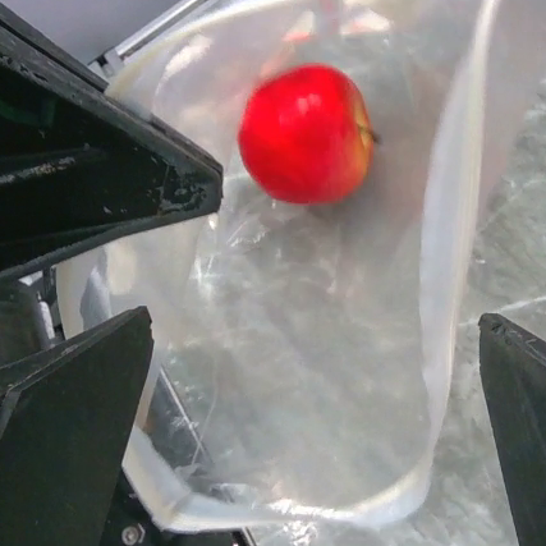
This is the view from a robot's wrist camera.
The forward offset of the red fruit @ column 304, row 129 from the gripper's fingertips along the tool axis is 14.7 cm.
The side-to-side move that centers the gripper on the red fruit @ column 304, row 129 is 0.9 cm left.
